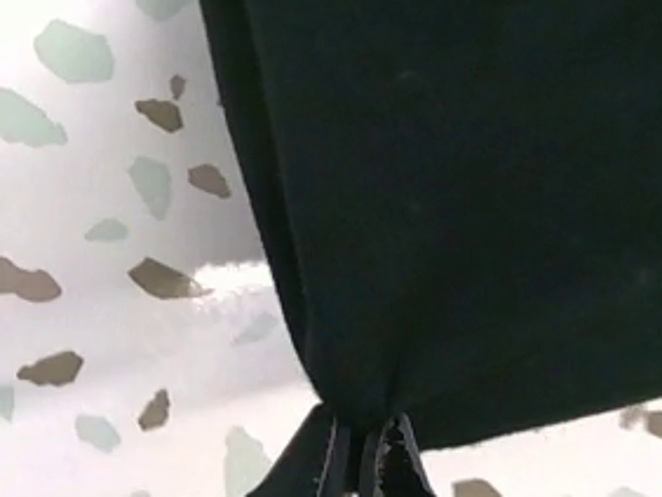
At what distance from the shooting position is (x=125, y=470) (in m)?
0.216

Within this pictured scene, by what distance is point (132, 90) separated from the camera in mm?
198

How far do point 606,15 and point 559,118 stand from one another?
27 millimetres

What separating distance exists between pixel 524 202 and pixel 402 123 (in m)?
0.034

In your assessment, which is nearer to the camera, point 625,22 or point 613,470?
point 625,22

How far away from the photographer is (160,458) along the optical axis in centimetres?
21.8

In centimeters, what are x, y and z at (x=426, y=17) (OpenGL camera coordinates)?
(2.1, 5.1, -20.3)

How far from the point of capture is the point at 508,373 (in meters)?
0.207

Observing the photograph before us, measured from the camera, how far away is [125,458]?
0.215 m

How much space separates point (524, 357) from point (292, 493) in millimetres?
115

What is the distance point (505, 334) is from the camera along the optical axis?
20.4 centimetres

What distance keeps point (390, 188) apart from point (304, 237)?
2.3 cm

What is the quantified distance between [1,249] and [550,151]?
123 mm

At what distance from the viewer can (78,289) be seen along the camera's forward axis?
203 mm

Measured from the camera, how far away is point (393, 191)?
0.202 m

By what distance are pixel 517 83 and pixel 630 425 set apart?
11.3 centimetres

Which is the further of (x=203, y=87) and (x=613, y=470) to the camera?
(x=613, y=470)

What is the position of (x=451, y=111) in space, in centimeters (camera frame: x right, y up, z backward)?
(2.8, 3.1, -20.6)

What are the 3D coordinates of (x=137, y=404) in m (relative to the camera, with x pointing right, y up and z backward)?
(-0.044, -0.036, -0.213)

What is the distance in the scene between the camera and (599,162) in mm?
213
